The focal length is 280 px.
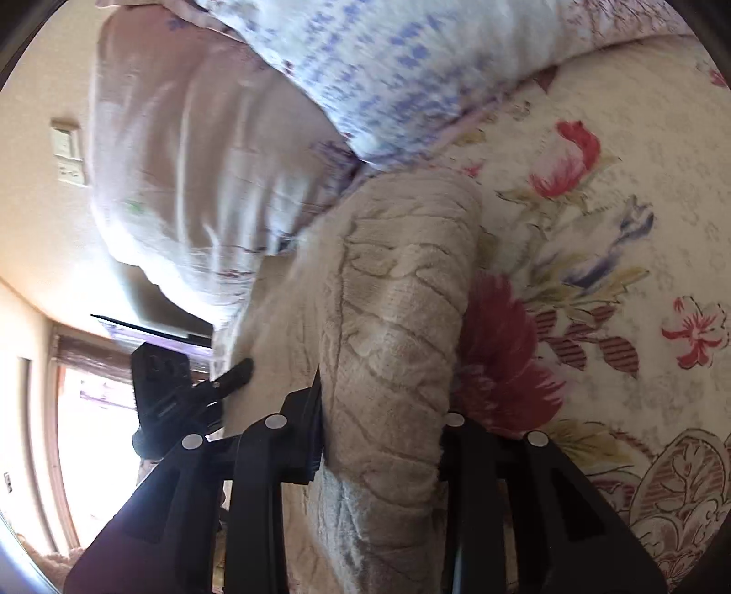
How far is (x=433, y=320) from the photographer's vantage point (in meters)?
0.084

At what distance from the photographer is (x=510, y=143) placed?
113 mm

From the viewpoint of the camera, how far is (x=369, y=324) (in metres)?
0.096

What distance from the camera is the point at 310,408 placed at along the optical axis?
0.297ft

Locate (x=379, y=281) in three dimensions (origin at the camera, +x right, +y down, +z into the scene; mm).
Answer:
(5, -6, 101)

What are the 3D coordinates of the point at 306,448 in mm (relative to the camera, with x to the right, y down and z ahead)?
(-17, 44, 72)

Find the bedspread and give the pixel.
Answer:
(616, 273)

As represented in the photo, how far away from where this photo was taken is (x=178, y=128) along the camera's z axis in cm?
17.1

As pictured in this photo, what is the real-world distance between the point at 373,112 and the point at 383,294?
115mm

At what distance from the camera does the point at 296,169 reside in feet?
0.688

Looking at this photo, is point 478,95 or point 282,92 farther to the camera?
point 282,92

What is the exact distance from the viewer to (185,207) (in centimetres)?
22.7

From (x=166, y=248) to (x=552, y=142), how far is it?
0.365m

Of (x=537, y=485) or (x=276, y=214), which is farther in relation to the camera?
(x=276, y=214)

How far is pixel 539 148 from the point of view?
10.2 centimetres

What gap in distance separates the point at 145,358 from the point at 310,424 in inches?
10.01

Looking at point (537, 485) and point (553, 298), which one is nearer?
point (537, 485)

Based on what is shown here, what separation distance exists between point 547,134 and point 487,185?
44 mm
